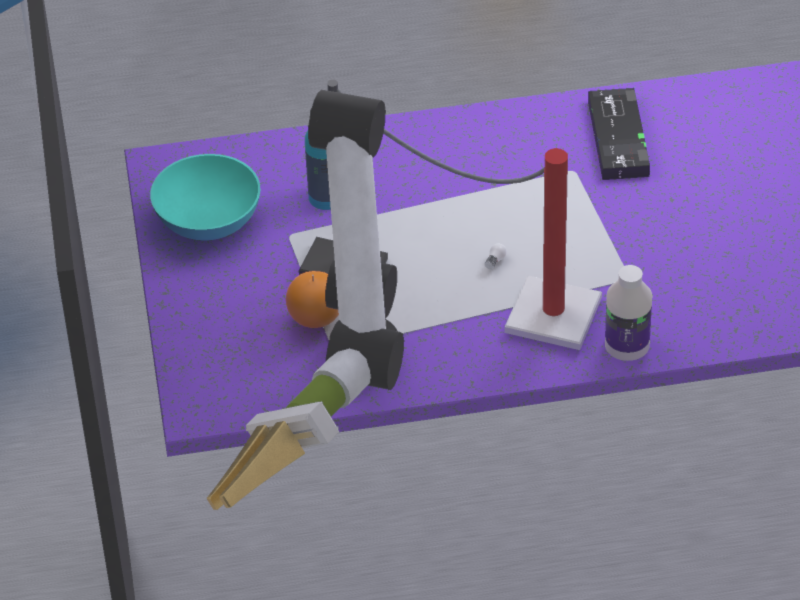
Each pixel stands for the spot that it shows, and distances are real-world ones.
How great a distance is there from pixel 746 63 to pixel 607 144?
1.469 meters

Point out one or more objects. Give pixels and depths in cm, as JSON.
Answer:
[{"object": "box", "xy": [618, 134], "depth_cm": 378.5}, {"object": "bulb", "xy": [495, 255], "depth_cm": 362.9}]

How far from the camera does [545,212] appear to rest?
11.245ft

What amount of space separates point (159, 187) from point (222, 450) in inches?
35.86

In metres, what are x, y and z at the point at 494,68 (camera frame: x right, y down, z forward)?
(0.180, -0.441, 5.184)

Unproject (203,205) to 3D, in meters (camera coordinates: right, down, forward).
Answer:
(-0.270, -0.130, 3.736)

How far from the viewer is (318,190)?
12.155 feet

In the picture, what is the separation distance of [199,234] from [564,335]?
513 mm

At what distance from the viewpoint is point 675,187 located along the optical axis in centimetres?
374.0

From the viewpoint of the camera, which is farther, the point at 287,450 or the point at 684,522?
the point at 684,522

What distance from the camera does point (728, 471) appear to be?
14.639 feet

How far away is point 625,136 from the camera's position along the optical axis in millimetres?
3782

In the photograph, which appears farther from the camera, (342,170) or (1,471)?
(1,471)

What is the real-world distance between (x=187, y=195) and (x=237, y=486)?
33.16 inches

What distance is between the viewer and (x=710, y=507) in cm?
440.9

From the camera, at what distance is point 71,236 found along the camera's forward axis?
3.307 m

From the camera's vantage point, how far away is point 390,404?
3.474m

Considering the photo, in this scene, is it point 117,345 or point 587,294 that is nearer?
point 587,294
